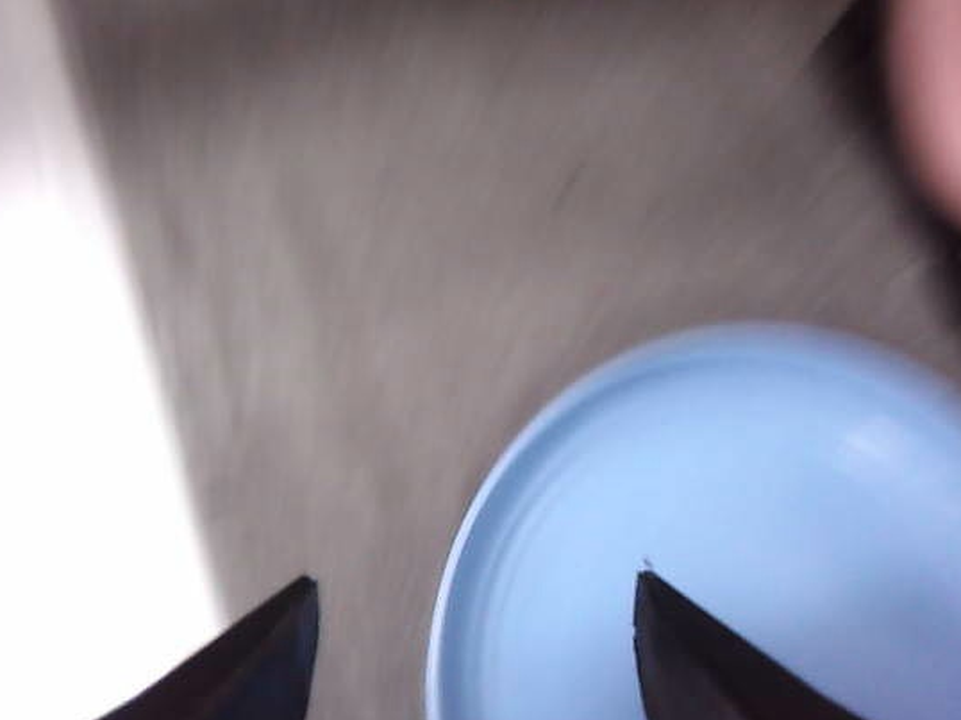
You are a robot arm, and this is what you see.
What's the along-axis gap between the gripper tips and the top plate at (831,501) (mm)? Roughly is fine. 118 millimeters more.
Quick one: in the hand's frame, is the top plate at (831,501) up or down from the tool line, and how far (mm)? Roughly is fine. It's 45 millimeters down in the gripper's frame.
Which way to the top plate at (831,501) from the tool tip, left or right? Confirmed: right.
